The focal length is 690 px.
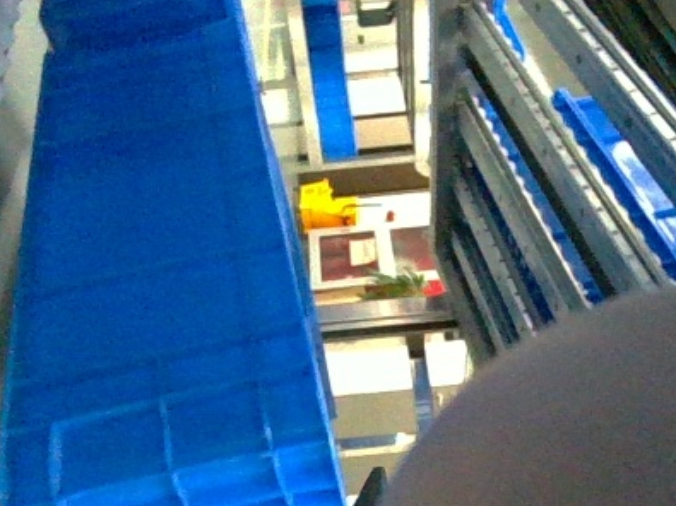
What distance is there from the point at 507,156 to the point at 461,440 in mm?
1167

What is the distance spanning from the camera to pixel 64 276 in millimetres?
413

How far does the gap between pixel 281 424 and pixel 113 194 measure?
0.701 ft

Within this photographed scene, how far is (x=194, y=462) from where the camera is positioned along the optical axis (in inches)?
13.00

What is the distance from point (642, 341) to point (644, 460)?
0.014 metres

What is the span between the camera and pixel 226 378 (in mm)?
350

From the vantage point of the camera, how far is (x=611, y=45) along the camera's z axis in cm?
73.8

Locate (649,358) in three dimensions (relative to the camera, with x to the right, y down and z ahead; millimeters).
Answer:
(34, 11, 72)

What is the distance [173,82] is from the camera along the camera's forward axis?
558mm

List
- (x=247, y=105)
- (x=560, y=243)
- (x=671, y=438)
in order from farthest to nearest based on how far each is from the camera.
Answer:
(x=560, y=243) > (x=247, y=105) > (x=671, y=438)

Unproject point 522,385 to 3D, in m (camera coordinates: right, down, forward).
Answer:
(0.021, 0.015, 0.078)

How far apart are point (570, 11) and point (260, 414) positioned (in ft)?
2.095

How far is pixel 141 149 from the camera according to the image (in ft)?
1.637

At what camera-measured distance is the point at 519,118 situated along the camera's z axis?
1.020 meters

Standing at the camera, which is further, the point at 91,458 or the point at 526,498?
the point at 91,458

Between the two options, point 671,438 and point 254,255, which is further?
point 254,255

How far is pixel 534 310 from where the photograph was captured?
1221 millimetres

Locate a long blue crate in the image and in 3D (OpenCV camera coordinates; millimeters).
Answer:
(170, 329), at (-90, 41, 376)
